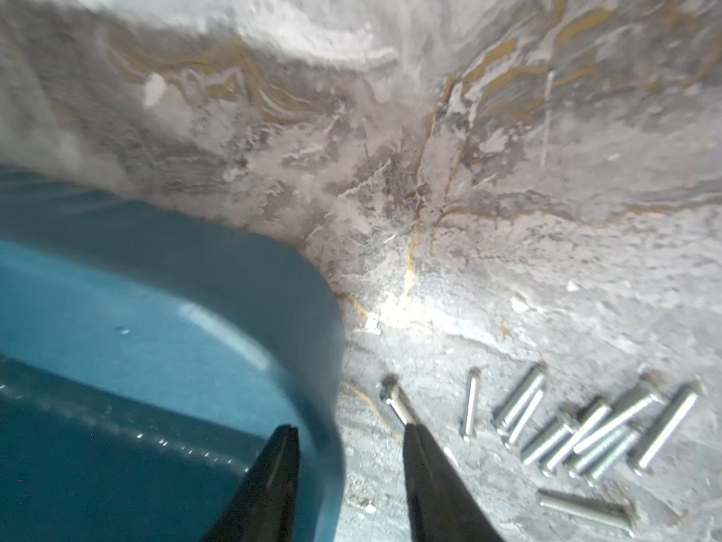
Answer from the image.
The left-right offset of the screw at [684, 400] with respect to the end effector is 13 centimeters right.
Right now, the shallow teal plastic storage box at [79, 382] is 18 centimeters from the gripper tips.
The screw at [684, 400] lies at roughly 13 centimeters from the camera.
